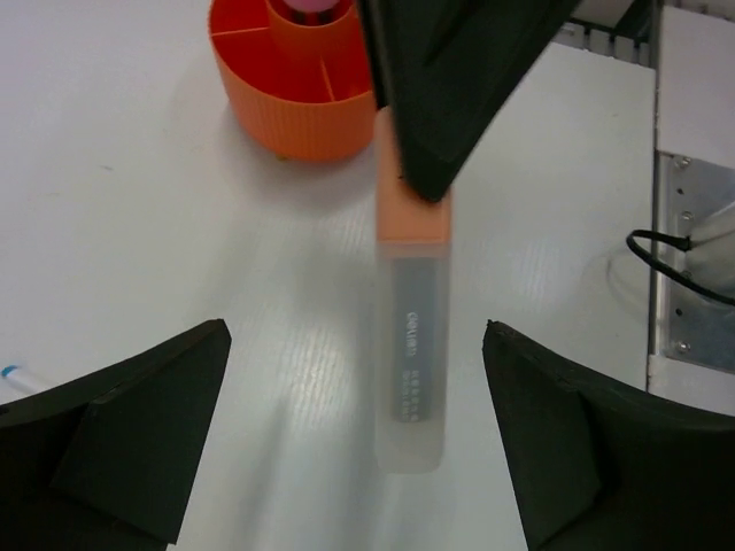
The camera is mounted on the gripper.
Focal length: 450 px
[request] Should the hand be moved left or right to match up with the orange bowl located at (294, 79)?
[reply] left
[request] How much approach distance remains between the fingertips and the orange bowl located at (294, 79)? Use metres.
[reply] about 0.255 m
